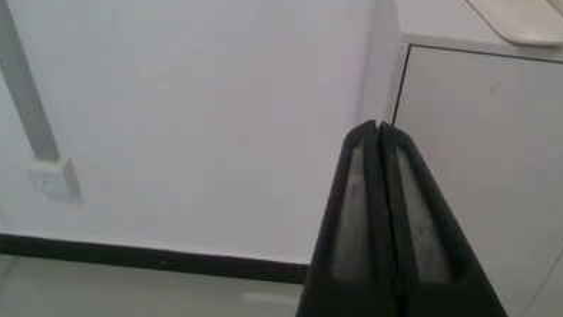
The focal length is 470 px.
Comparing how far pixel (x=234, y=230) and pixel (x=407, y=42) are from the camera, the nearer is pixel (x=407, y=42).
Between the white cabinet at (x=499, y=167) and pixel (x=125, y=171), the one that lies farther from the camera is pixel (x=125, y=171).
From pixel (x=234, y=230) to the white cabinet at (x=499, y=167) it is 517 mm.
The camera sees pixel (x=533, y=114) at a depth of 350 mm.
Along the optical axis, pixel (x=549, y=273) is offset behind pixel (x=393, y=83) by 127 mm.
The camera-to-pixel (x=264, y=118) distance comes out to 664 mm.
